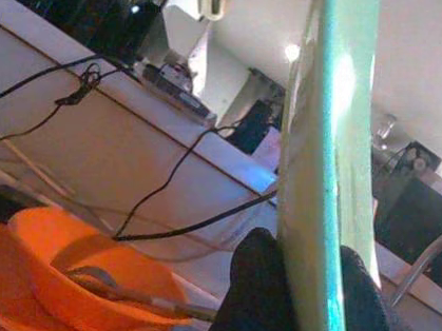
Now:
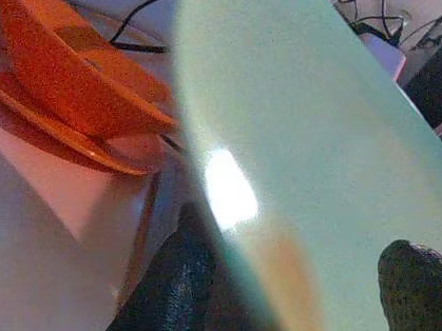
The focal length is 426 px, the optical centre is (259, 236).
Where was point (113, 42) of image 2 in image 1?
[120, 232]
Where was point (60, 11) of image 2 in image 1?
[73, 224]
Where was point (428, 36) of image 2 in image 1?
[402, 161]
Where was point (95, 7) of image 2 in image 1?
[104, 204]
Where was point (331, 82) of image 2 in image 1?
hidden
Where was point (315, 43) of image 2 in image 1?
hidden
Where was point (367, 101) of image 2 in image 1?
hidden
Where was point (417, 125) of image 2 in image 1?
hidden
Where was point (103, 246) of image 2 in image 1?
out of view
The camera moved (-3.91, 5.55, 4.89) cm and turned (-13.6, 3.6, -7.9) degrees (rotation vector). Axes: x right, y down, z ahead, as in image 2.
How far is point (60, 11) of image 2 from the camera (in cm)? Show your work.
Same point in image 1: (73, 224)
Lens distortion: too large to triangulate
Depth by eye: about 37.4 cm
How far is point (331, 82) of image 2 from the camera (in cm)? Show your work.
Same point in image 1: hidden, so can't triangulate
Depth by eye: about 20.2 cm
